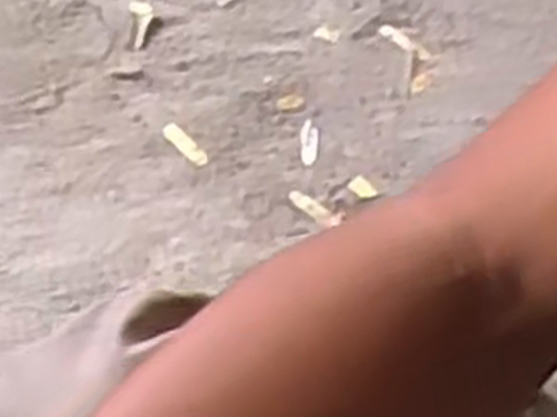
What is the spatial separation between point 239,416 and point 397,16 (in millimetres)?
955

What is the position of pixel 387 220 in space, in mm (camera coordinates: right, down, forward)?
(30, 3, 359)

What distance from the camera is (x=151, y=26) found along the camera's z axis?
47.92 inches

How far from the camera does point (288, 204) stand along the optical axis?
1.08 m

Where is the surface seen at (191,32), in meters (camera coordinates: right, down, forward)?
(-0.084, -0.171, 1.211)

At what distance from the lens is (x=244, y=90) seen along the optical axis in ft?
3.81

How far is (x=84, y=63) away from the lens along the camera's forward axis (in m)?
1.20

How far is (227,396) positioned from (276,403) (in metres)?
0.01

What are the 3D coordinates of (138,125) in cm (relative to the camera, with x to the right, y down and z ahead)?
(-12.6, -7.5, 113.1)

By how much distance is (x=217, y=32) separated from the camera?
1216 mm

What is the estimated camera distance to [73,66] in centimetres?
118.8

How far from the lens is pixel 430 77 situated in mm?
1193

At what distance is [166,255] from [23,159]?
17.2 centimetres

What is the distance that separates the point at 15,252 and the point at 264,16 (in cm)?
36.6

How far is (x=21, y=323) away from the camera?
980 mm

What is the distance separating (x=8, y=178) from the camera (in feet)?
3.56
